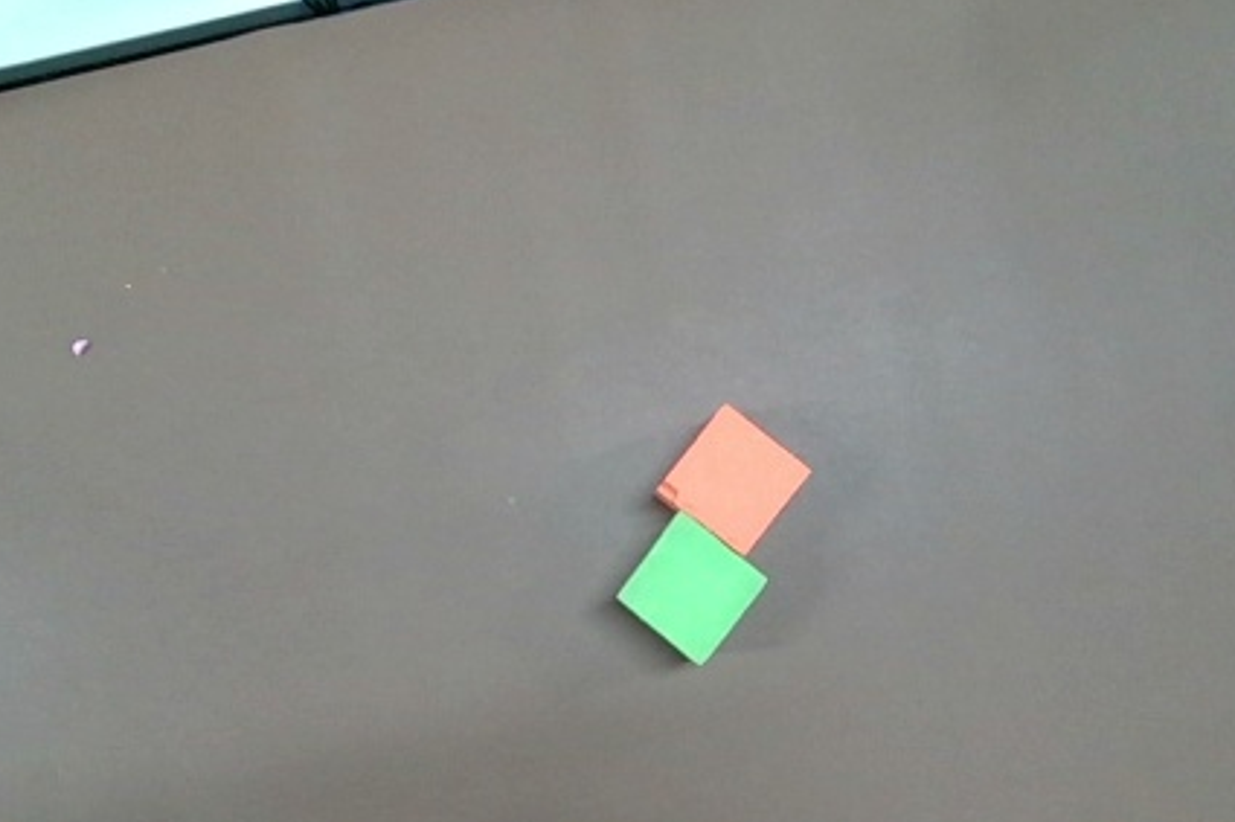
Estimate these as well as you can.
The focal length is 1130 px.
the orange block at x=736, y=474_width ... 6 centimetres
